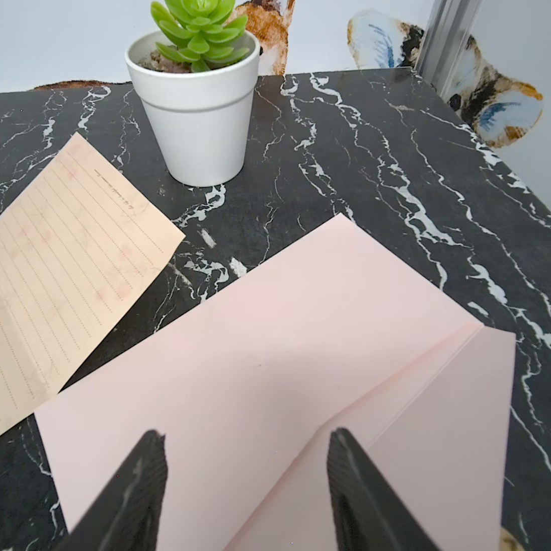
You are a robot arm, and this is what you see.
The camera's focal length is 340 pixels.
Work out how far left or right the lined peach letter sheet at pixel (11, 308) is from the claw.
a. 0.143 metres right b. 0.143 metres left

b

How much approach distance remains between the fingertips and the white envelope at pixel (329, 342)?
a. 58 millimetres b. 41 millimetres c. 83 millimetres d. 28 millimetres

c

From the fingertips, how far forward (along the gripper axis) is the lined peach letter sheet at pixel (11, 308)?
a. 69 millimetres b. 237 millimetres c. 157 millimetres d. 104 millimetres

d

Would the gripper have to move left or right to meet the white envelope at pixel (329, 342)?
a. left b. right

b

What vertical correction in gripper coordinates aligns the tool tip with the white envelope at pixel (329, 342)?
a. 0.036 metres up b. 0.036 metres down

b

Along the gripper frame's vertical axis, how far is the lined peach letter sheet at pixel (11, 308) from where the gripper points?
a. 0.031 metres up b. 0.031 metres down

b

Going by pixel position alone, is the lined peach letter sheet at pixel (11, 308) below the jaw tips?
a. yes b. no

b

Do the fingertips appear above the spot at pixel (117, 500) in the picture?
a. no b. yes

b

